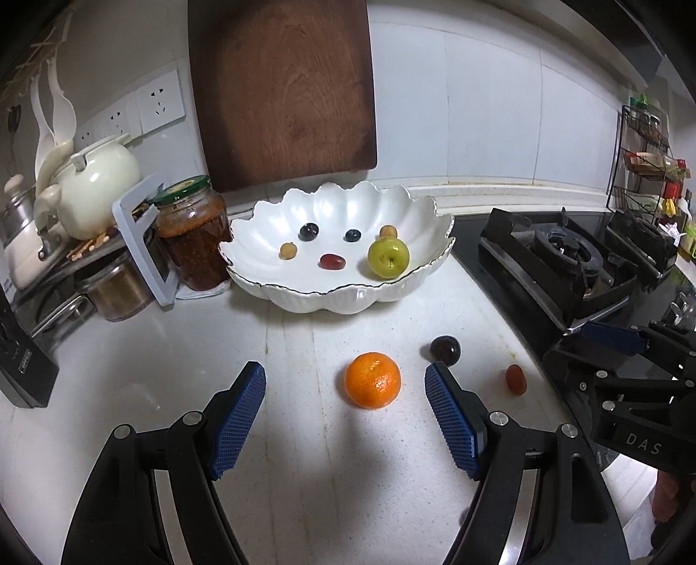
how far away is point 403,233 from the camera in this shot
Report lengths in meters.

0.379

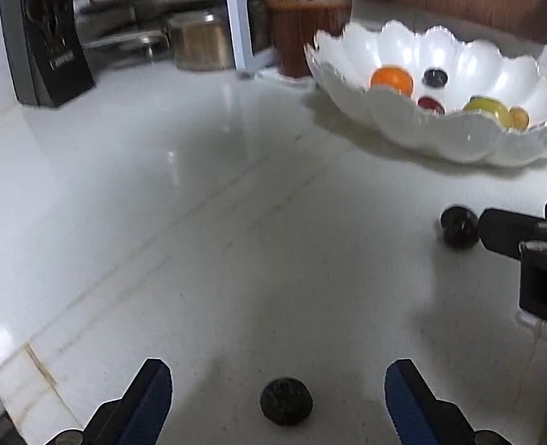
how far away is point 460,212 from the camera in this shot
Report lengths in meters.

0.219

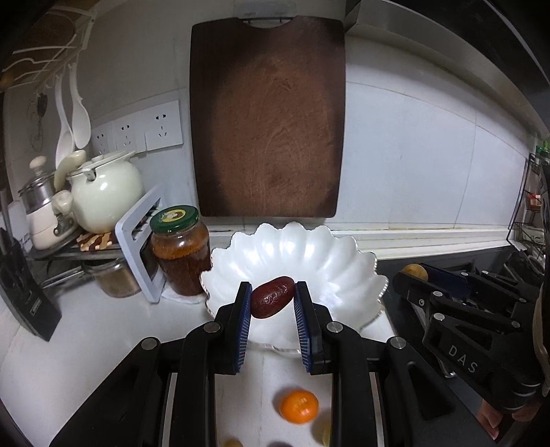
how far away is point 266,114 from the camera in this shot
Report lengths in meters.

0.313

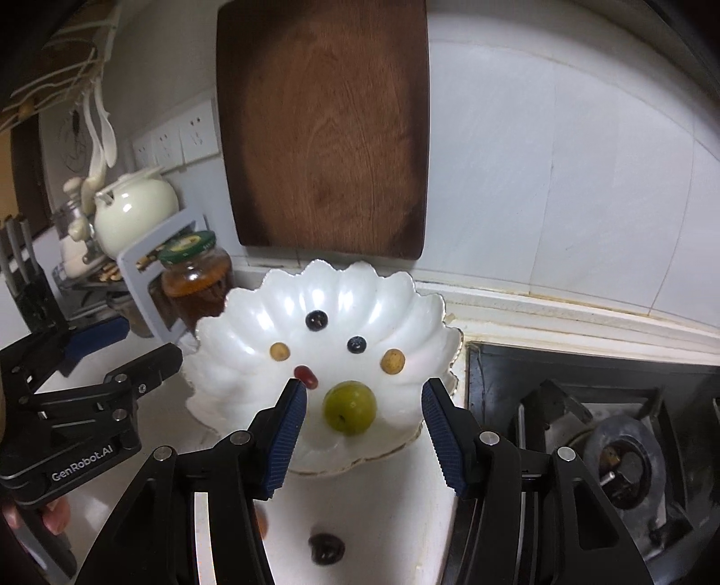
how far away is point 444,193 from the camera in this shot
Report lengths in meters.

0.297

